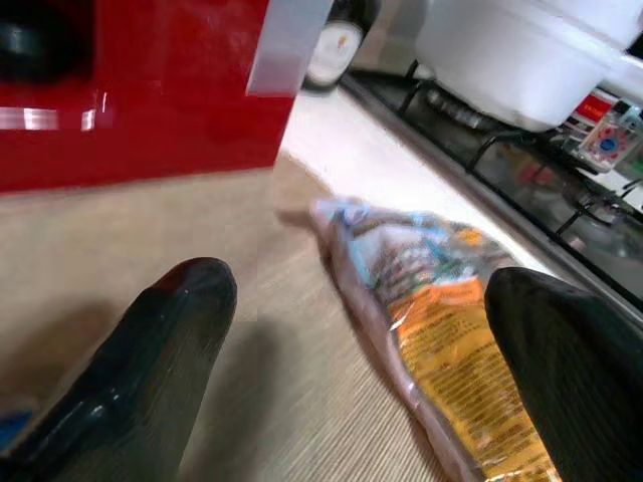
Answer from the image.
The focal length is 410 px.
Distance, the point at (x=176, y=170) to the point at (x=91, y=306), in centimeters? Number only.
8.7

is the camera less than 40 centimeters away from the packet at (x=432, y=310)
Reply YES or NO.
YES.

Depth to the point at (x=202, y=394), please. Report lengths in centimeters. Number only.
8.4

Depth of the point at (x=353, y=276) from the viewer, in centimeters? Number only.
20.4

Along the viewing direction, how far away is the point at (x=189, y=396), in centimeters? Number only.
7.6

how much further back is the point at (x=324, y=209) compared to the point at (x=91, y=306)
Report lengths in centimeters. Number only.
8.4

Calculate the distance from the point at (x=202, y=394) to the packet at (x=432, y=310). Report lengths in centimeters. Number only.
12.7

